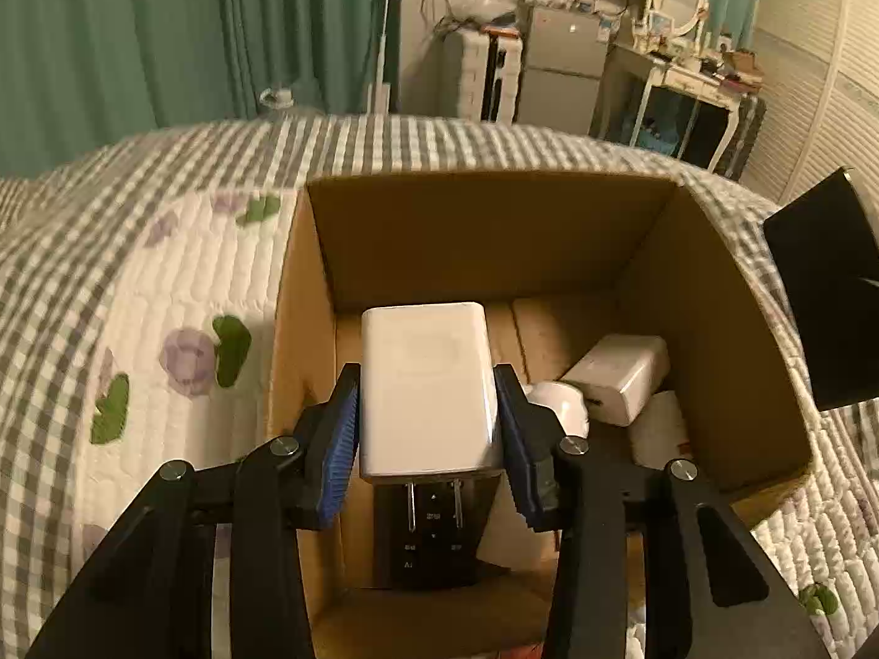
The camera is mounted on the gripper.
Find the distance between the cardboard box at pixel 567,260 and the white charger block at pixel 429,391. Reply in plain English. They're about 6.6 inches apart.
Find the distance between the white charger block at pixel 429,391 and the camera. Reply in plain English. 3.9 inches from the camera.
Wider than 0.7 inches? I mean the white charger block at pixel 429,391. yes
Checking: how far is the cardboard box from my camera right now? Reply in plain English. Roughly 9.2 inches.
